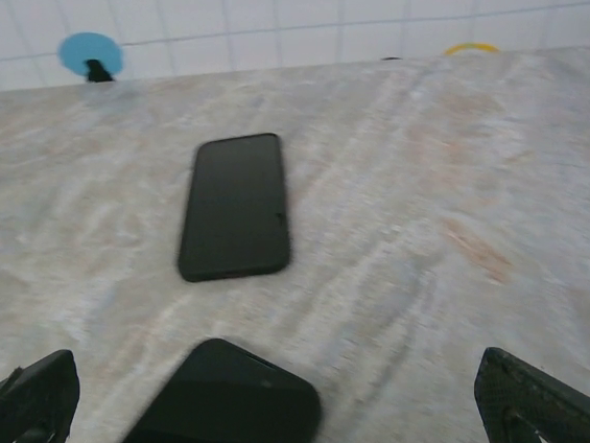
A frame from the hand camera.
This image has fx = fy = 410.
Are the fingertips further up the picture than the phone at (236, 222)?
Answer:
no
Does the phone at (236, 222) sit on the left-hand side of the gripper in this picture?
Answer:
yes
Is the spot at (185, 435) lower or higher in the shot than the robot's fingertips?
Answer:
lower
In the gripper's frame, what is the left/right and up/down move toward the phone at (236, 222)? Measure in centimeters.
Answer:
left 2.7 cm, then down 4.9 cm
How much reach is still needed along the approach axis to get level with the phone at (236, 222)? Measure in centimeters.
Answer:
18.0 cm
